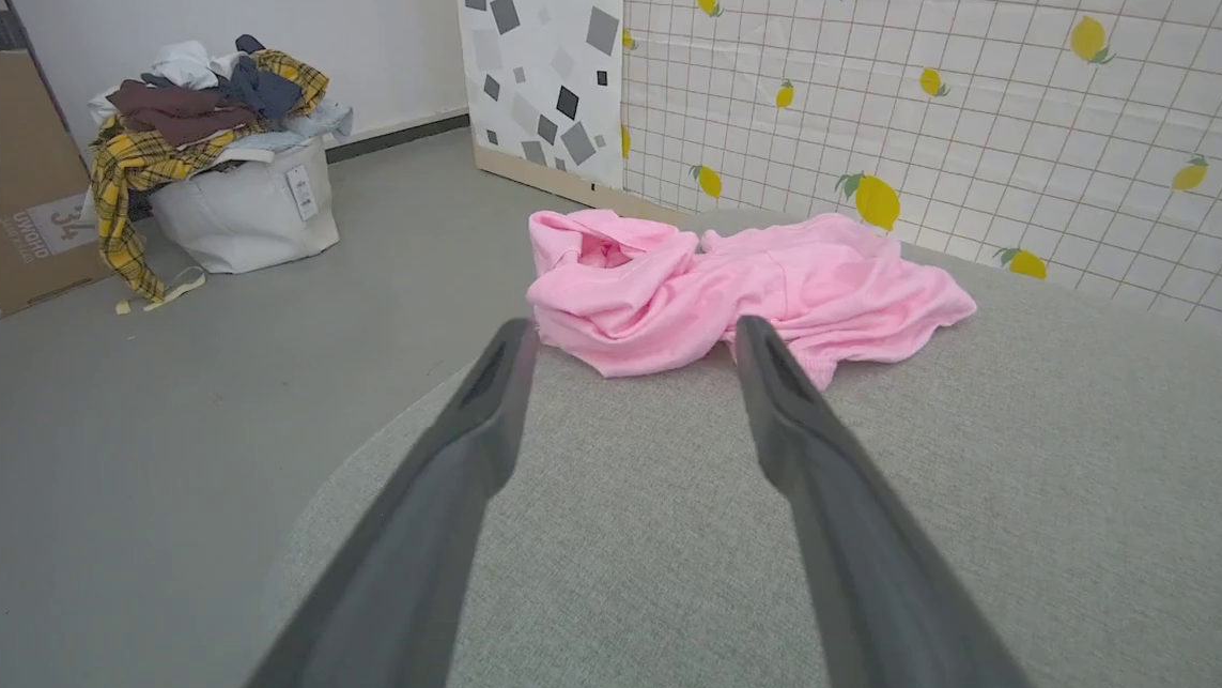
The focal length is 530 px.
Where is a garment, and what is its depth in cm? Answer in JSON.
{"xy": [186, 113], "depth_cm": 93.9}
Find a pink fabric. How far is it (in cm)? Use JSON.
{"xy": [638, 301], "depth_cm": 31.6}
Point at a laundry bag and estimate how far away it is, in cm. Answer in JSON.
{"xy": [244, 217], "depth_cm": 109.9}
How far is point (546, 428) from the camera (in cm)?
30.0
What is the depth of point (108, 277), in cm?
119.1
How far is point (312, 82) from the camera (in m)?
1.075
